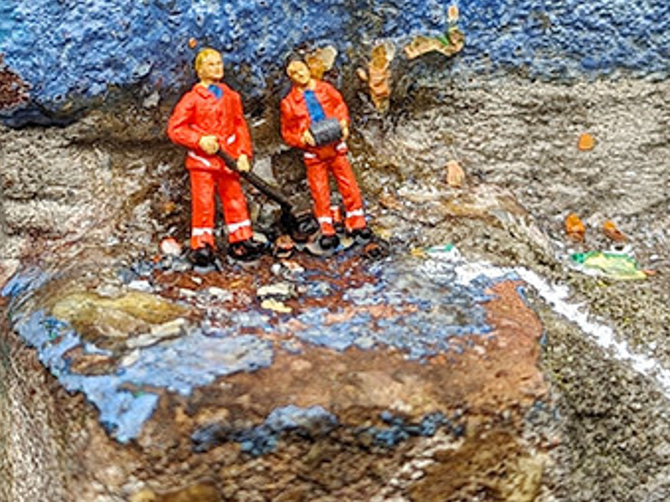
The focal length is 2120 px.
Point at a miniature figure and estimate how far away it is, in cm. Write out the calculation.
Pixel: (214, 161)
Endpoints: (202, 50), (232, 255)
Span in pixels = √((232 - 202)² + (255 - 50)²) = 207 px
Real span ≈ 2.2 cm
Depth = focal length × real span / span in pixels = 2120 × 2.2 / 207 = 22.5 cm
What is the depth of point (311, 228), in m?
0.234
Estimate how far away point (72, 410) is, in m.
0.204
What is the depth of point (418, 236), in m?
0.234
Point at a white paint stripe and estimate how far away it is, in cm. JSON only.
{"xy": [603, 336], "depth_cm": 22.3}
